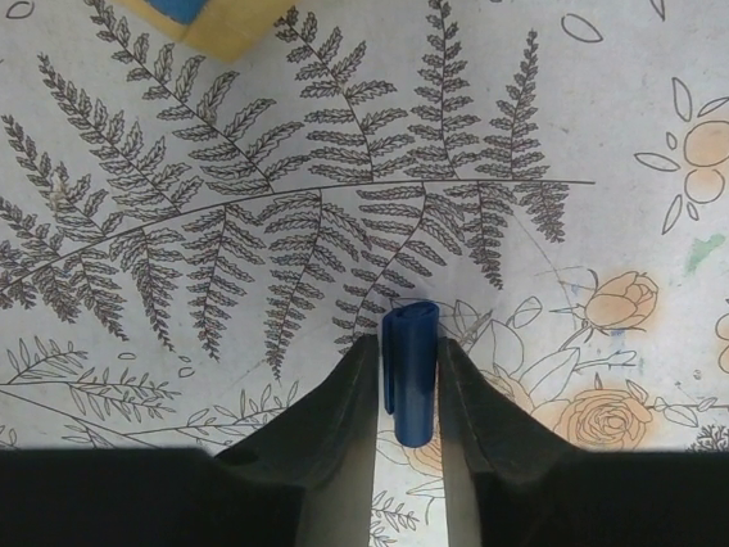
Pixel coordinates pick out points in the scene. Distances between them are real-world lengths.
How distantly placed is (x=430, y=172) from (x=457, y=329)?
0.043 m

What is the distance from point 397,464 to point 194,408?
62mm

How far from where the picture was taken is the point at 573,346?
0.145 m

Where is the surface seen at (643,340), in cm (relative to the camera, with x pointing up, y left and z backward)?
(-1.8, -7.6, -14.2)

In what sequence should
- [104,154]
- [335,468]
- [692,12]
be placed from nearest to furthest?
[335,468] < [692,12] < [104,154]

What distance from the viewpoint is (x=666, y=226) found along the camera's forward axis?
129 mm

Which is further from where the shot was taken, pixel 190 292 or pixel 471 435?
pixel 190 292

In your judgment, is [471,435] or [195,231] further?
[195,231]

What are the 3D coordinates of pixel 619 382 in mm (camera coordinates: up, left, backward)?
(-31, -72, -148)

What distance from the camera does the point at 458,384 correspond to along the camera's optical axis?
0.345 ft

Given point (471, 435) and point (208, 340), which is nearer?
point (471, 435)

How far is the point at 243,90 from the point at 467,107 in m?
0.051

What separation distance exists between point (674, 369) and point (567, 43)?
3.62 inches

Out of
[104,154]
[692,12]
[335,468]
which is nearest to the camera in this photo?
[335,468]

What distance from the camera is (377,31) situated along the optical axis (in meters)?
0.120

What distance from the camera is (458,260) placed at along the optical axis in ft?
0.456

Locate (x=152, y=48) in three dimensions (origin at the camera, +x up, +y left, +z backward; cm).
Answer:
(5.0, 4.7, -12.7)

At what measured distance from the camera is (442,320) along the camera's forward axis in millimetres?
146

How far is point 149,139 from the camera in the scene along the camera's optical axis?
0.445 ft

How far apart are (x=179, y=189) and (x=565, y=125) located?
0.094 metres

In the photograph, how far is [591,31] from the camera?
0.115 m

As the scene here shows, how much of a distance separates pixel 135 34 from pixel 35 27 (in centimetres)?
2.2

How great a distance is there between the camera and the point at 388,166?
132 mm
